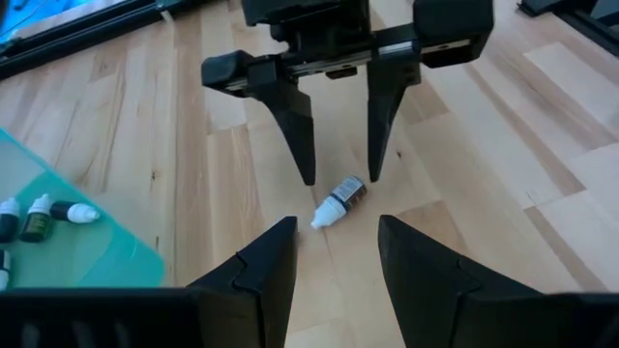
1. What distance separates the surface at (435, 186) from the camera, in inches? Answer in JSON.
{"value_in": 9.2}
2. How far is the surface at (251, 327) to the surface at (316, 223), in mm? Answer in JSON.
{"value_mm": 172}
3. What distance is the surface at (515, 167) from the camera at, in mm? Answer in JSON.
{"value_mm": 226}
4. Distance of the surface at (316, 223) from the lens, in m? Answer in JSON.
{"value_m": 0.225}
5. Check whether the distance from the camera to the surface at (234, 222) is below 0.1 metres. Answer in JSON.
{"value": false}
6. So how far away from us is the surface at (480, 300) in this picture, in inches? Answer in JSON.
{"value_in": 2.1}
